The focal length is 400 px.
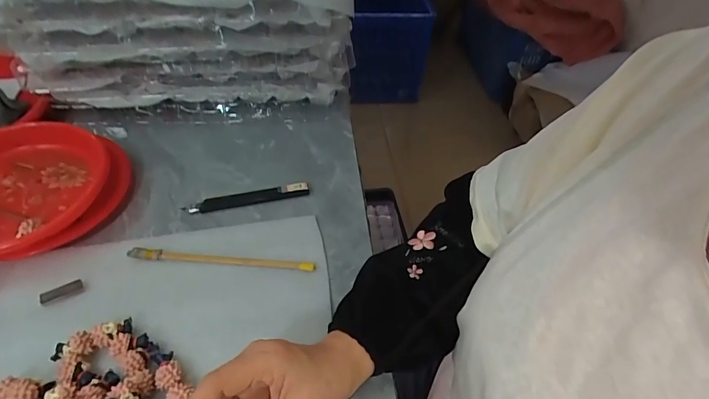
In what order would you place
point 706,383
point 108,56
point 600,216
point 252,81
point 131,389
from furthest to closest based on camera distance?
1. point 252,81
2. point 108,56
3. point 131,389
4. point 600,216
5. point 706,383

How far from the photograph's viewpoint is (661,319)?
0.181m

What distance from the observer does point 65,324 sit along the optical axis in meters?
0.352

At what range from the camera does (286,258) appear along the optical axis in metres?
0.409

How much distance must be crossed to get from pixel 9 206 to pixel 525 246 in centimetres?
49.2

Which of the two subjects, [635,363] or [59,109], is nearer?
[635,363]

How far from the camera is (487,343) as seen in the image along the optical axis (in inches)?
10.57

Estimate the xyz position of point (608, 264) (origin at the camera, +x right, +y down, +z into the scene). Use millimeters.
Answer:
(132, 34, 209)

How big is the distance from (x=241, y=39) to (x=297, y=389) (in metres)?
0.402

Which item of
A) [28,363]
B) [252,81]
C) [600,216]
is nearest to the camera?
[600,216]

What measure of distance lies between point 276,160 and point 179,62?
0.171 meters

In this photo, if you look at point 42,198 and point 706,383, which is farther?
point 42,198

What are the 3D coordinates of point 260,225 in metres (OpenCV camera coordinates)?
(-0.102, 0.029, 0.439)

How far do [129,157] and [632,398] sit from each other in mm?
526

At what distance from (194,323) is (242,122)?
0.962 ft

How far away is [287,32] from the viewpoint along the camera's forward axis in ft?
1.619

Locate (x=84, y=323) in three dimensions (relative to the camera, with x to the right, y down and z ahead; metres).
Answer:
(-0.239, 0.109, 0.356)

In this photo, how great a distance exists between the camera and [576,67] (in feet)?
6.012

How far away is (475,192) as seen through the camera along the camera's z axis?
0.364 meters

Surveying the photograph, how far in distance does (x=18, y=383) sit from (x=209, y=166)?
284mm

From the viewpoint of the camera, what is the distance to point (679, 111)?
21.2cm

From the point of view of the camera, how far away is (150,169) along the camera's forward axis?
496mm

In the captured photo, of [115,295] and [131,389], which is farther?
[115,295]
